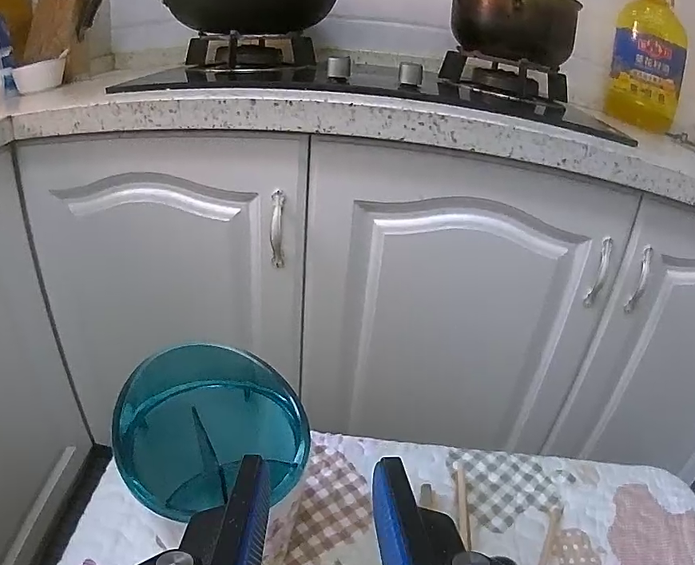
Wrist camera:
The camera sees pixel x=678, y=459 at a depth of 82.3 centimeters.
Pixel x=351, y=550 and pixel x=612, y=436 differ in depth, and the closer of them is pixel x=351, y=550.
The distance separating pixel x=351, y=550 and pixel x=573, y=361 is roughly 53.5 centimeters.
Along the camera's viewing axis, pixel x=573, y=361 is 72.5 centimeters out.
